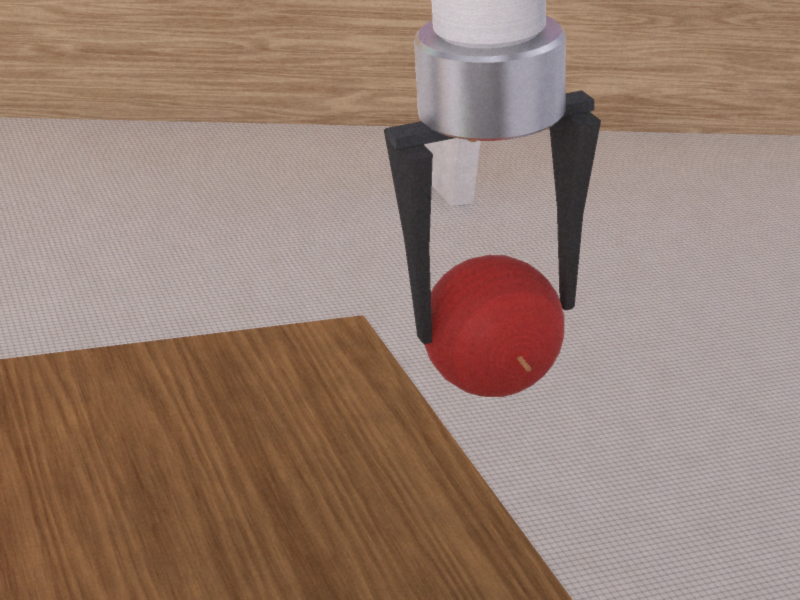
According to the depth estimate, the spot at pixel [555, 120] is 583mm from the camera.
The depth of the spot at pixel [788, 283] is 3098mm.
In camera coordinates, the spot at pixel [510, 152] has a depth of 3651mm.
